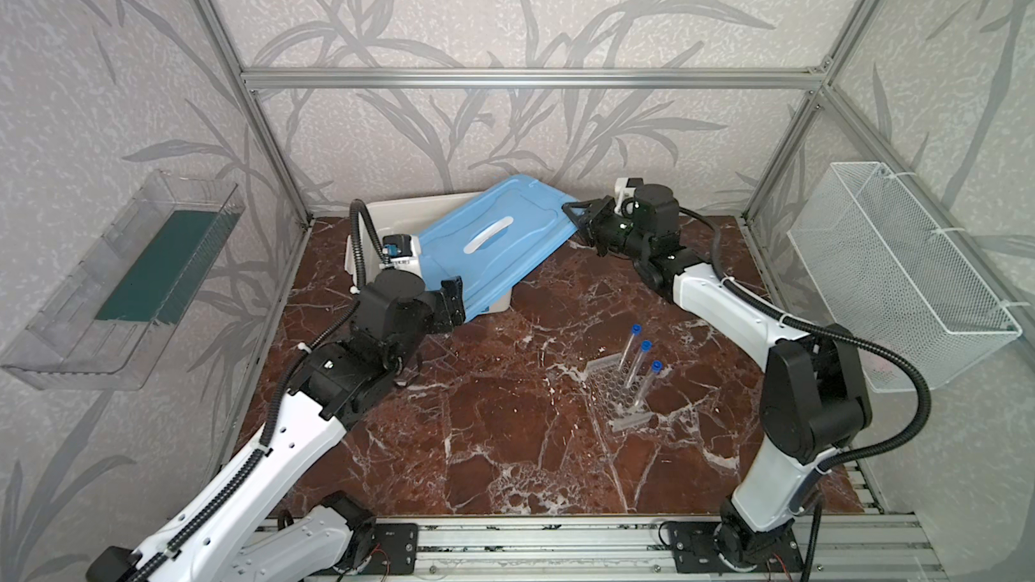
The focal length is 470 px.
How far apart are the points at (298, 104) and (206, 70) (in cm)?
17.8
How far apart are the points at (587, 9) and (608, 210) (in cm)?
40.3
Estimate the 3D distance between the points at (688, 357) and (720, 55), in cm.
62.6
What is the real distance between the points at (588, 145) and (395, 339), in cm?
76.7
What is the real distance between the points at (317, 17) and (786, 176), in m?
1.10
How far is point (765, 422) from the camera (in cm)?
53.0
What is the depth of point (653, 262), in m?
0.69
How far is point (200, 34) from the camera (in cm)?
86.2
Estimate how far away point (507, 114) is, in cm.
106.0
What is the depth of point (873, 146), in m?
0.83
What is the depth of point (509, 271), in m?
0.82
